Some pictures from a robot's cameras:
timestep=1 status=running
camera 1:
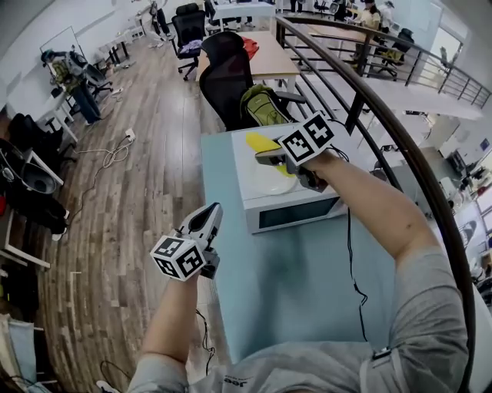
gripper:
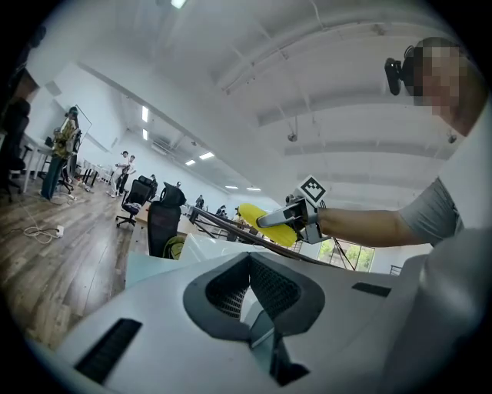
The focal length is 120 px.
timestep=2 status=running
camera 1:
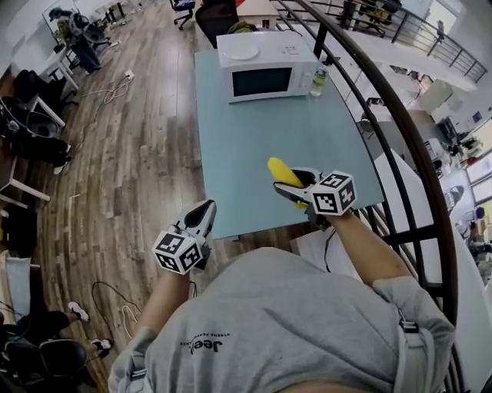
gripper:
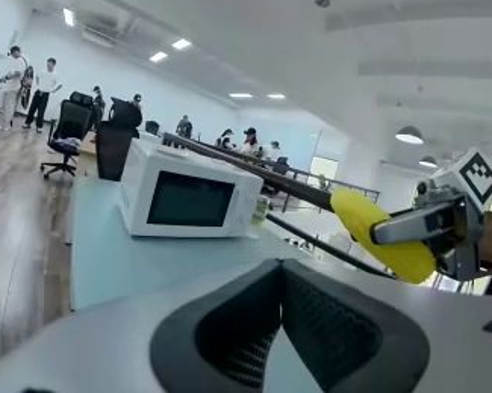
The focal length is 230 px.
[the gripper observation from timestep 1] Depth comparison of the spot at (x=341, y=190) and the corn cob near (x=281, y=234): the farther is the spot at (x=341, y=190).
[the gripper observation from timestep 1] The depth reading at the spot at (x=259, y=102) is 2.20 m.
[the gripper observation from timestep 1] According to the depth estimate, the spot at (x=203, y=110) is 1.80 m from the camera.
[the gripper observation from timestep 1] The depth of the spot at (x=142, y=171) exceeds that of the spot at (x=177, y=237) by 3.48 m.
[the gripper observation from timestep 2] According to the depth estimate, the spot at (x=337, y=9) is 2.64 m from the camera.
